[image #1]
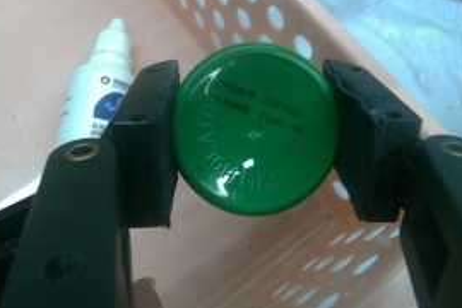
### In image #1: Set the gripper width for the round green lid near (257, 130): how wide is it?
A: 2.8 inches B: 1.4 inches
B: 1.4 inches

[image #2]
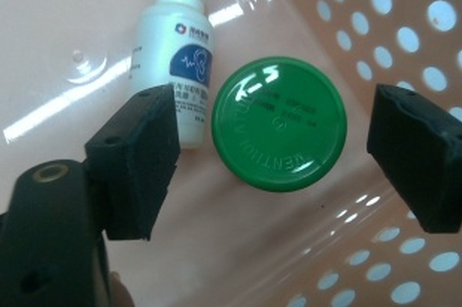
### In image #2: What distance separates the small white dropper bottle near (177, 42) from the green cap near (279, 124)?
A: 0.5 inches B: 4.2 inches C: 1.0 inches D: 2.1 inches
D: 2.1 inches

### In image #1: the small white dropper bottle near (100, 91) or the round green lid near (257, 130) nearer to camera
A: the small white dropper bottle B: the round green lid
B: the round green lid

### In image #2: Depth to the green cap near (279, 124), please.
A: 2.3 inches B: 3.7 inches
B: 3.7 inches

